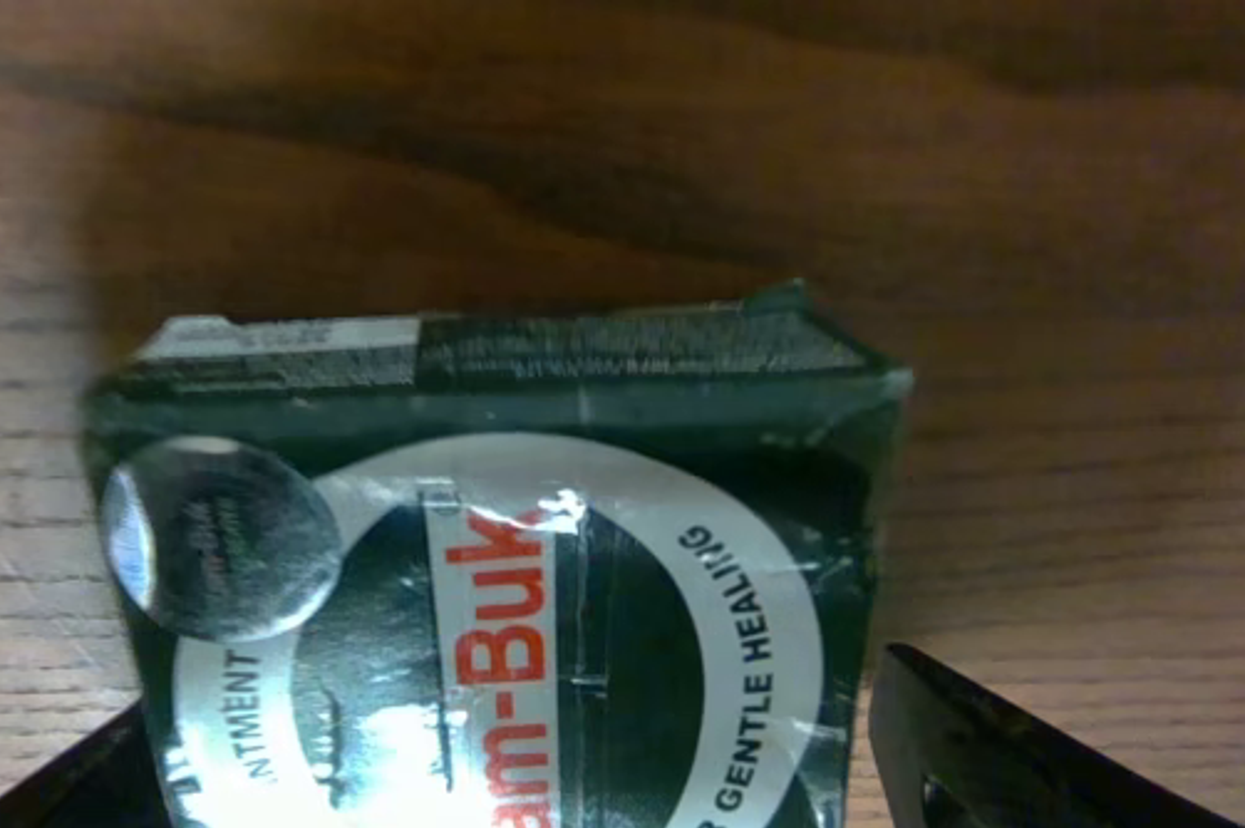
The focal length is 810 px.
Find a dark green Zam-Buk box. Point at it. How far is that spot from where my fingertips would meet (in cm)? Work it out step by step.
Where the fingertips would meet: pixel (506, 738), depth: about 9.5 cm
Dark green Zam-Buk box: pixel (492, 534), depth: about 6.0 cm
Forward = object depth - fingertip depth = 6.0 - 9.5 = -3.5 cm
Right of the fingertips: about -0.1 cm
Down from the fingertips: about -2.8 cm
Straight-line distance = sqrt(forward^2 + right^2 + down^2) = sqrt((-3.5)^2 + (-0.1)^2 + (-2.8)^2) = 4.5 cm
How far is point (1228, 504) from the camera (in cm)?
9.4
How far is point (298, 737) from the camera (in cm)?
6.6
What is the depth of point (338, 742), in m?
0.067
